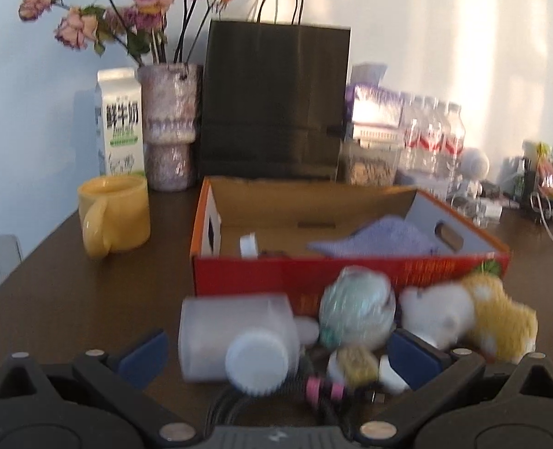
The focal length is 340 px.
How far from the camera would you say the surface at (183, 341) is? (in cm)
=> 21.6
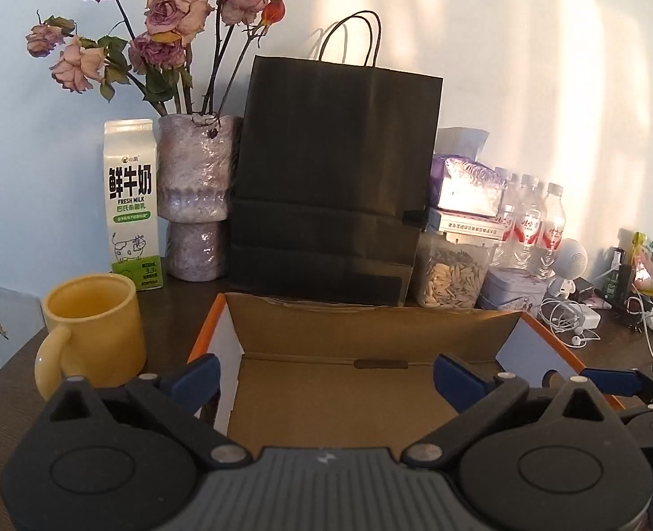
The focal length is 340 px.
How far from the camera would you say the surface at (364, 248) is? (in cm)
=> 45.5
